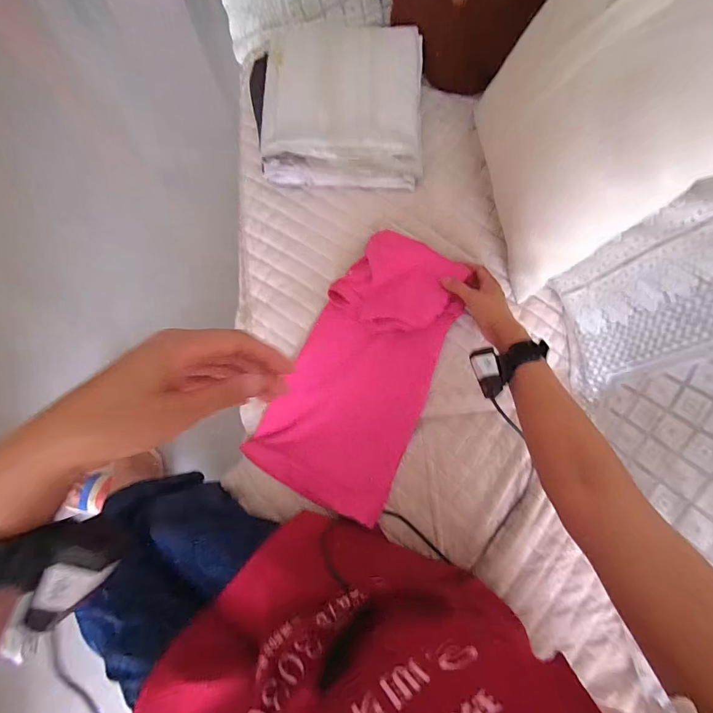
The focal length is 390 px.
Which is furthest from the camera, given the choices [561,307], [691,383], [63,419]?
[561,307]

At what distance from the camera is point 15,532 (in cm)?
22.5

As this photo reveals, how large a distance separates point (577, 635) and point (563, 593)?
0.055 meters

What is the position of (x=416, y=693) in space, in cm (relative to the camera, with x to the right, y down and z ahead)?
(4.4, 24.9, 27.4)

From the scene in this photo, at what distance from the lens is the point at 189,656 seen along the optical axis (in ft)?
1.573

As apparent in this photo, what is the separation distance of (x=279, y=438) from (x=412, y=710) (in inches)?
16.23

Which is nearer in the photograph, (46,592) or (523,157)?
(46,592)

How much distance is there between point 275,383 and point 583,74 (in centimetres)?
53.2

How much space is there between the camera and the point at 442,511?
0.587 meters

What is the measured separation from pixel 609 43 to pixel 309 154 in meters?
0.428

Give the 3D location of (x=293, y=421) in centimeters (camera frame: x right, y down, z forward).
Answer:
(-10.0, 10.5, 62.4)

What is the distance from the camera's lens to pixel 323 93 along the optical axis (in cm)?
69.5

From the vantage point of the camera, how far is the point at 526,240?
61.9 centimetres

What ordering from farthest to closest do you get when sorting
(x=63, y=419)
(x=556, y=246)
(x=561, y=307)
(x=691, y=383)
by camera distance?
(x=561, y=307), (x=556, y=246), (x=691, y=383), (x=63, y=419)

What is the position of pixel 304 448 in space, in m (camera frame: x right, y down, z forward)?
(-0.082, 0.147, 0.613)

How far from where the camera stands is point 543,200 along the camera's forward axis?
579 millimetres

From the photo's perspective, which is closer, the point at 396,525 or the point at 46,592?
the point at 46,592

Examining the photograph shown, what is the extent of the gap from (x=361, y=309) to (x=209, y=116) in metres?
2.202

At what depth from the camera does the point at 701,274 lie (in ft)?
1.601

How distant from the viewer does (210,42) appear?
1943 mm

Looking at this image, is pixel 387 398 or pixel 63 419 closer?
pixel 63 419

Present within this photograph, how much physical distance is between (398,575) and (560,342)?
45.8 centimetres

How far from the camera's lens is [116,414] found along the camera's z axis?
231 mm
